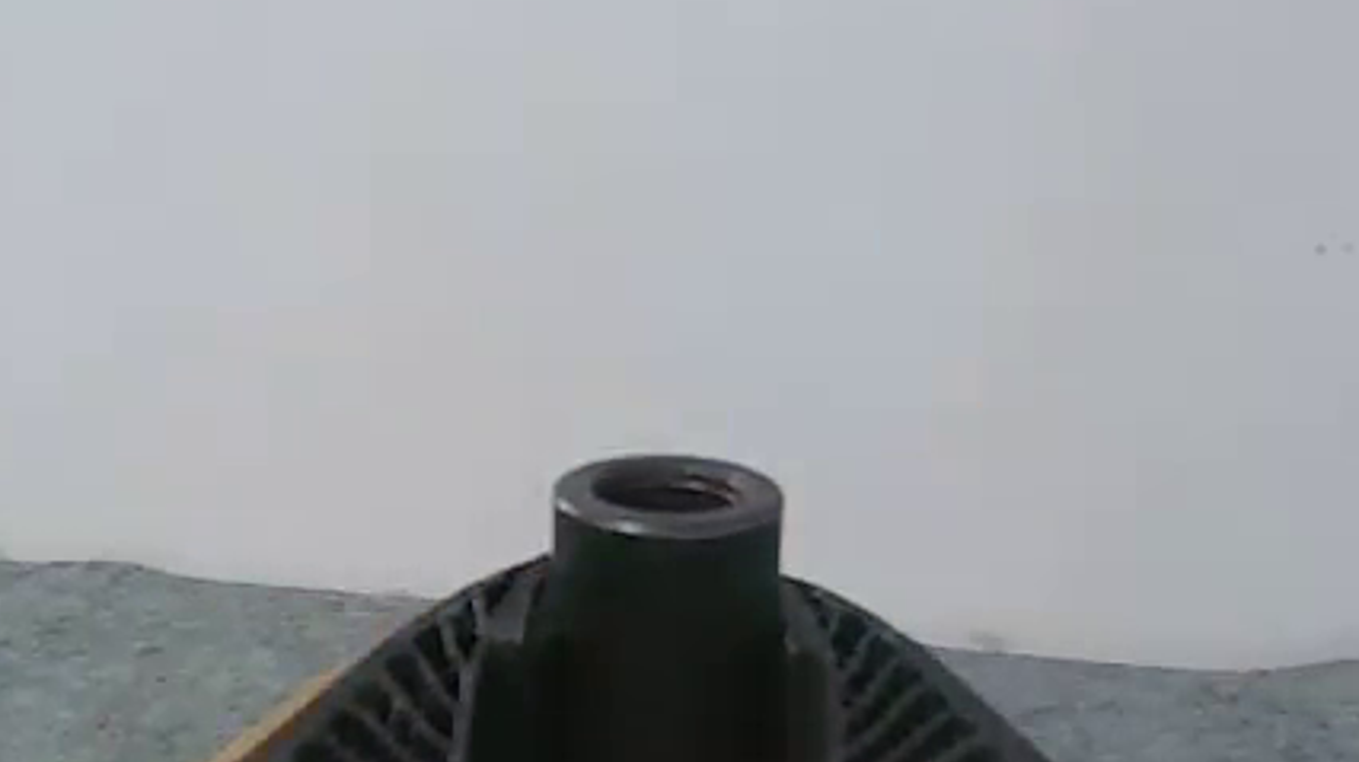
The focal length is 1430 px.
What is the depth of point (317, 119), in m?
0.486
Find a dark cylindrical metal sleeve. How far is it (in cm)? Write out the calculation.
Location: (658, 616)
Edge pixels: (556, 698), (776, 698)
Size in the image = 776 − 556 = 220 px
Physical size ≈ 1.8 cm
Depth = focal length × physical size ÷ size in the image = 1430 × 1.8 ÷ 220 = 11.7 cm
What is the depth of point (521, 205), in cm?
48.1
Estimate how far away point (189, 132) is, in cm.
49.6
